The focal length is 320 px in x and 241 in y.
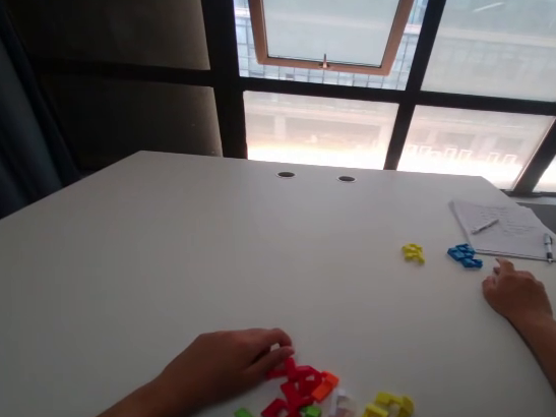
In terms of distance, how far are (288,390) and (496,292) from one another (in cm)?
37.8

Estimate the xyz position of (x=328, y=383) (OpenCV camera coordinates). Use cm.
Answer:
(5.8, 26.8, 34.4)

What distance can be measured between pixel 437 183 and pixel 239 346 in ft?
3.02

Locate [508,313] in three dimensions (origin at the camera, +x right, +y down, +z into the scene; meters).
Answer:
(0.356, 0.217, 0.423)

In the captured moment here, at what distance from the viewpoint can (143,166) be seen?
3.211 ft

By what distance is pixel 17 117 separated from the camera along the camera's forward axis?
1.60 metres

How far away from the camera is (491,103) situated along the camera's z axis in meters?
1.40

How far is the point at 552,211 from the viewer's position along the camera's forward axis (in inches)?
56.35

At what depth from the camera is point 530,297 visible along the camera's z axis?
0.42 metres

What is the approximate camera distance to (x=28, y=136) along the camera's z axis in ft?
5.42

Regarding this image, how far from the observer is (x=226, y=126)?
1.65 metres

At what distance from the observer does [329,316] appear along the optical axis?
0.46 metres

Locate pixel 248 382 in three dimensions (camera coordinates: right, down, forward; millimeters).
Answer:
(-31, 257, 347)

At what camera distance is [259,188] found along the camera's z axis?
0.90 m

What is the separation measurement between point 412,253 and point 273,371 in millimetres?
379
